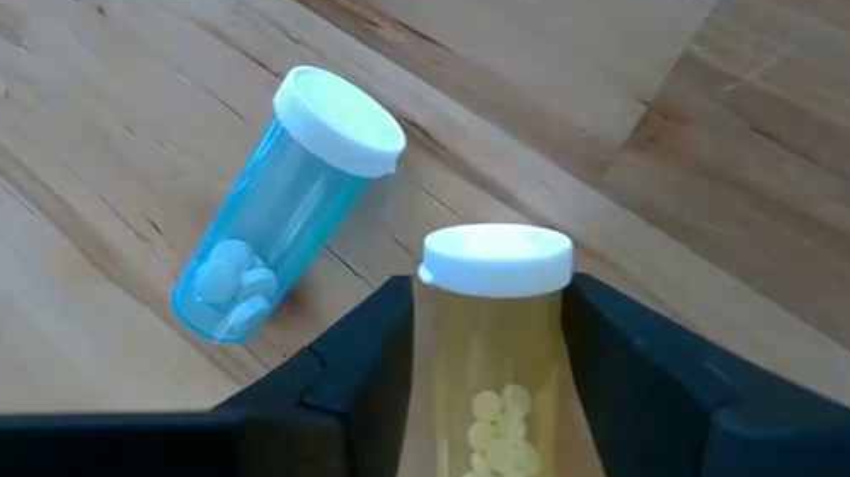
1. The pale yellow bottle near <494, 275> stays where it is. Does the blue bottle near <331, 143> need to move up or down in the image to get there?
Down.
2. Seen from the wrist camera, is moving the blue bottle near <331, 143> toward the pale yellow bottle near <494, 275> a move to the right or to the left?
Right.
